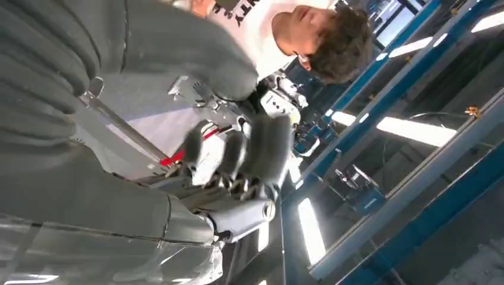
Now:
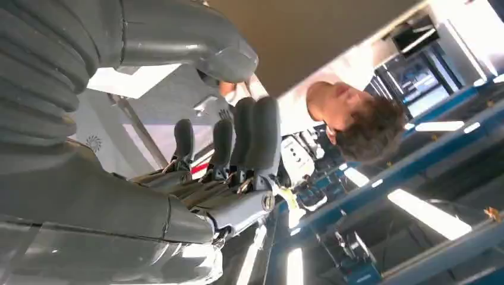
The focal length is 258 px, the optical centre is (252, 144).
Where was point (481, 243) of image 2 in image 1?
[466, 142]
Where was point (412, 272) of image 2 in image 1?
[411, 185]
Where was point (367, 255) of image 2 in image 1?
[368, 181]
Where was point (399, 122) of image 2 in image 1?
[364, 30]
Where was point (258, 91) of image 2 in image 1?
hidden
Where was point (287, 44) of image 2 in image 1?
out of view
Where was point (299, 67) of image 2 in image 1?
out of view
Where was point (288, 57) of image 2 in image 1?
out of view
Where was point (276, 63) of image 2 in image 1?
out of view
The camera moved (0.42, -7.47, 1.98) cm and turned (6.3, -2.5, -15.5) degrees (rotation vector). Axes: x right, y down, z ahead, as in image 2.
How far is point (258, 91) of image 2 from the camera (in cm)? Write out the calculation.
In image 1: hidden, so can't triangulate
Depth ≈ 92.6 cm
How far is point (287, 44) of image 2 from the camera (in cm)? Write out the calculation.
In image 1: out of view, so can't triangulate
Depth ≈ 34.8 cm
